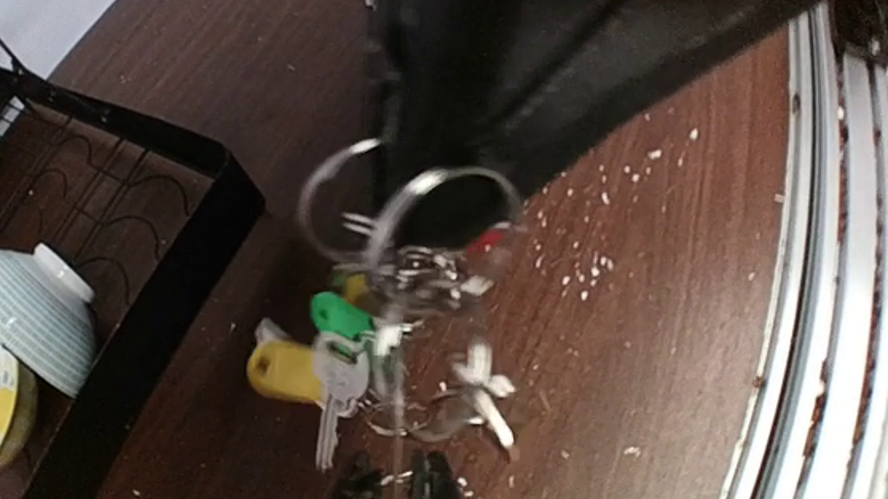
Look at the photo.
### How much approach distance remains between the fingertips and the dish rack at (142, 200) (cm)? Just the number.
25.3

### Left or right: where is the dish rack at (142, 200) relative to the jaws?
left

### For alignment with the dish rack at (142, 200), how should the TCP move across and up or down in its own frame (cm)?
18.3 left, 6.2 down

